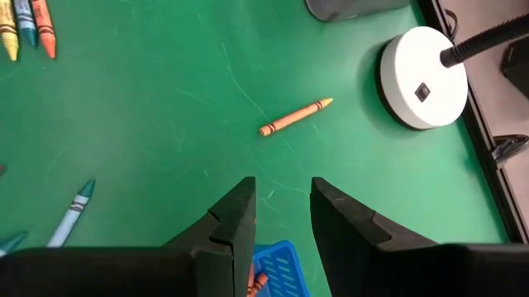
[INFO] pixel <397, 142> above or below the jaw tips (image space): above
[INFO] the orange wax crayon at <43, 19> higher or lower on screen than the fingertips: higher
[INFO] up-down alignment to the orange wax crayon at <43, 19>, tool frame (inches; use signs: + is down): -3.0
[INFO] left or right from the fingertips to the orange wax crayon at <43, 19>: left
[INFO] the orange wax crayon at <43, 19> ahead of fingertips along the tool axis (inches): 5.0
